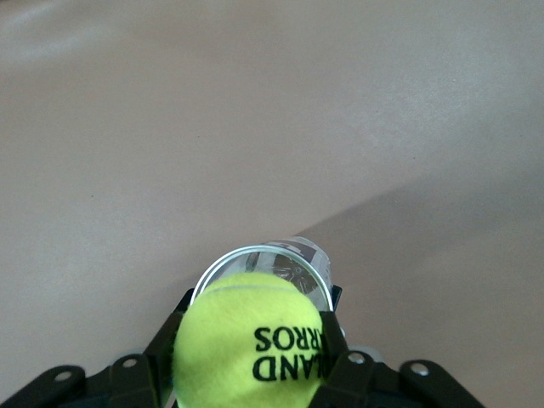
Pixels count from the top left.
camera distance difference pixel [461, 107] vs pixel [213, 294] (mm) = 215
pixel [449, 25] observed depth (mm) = 341
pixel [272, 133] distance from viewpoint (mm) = 359
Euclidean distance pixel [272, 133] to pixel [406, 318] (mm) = 250
